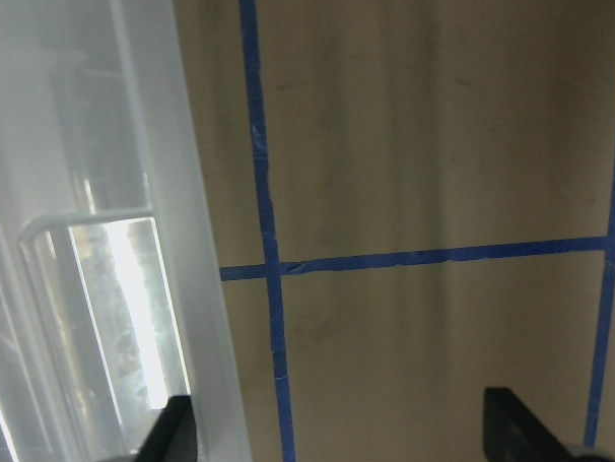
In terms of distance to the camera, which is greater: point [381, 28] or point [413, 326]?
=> point [413, 326]
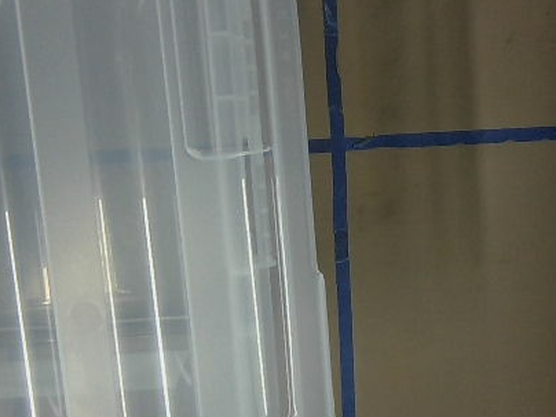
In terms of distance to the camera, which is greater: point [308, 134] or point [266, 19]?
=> point [308, 134]
